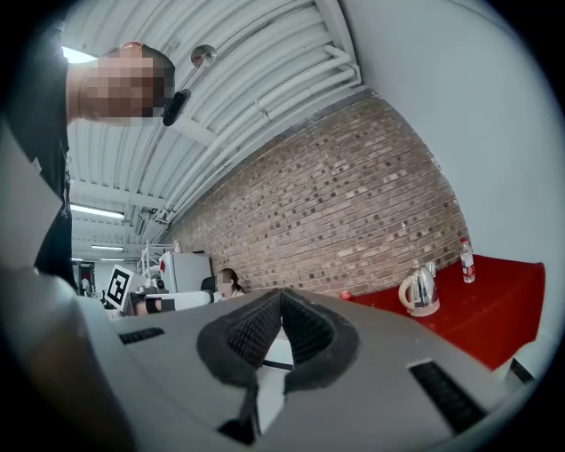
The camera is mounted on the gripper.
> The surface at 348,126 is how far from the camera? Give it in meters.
It's about 1.007 meters away.
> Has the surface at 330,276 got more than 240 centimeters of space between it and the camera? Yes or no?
No.
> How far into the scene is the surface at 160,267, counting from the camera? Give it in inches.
Maybe 51.4 inches.
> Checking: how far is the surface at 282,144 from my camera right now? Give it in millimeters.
1355 millimeters or so.
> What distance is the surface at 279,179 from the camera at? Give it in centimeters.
Depth: 132.2 centimeters.
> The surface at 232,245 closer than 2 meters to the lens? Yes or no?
Yes.
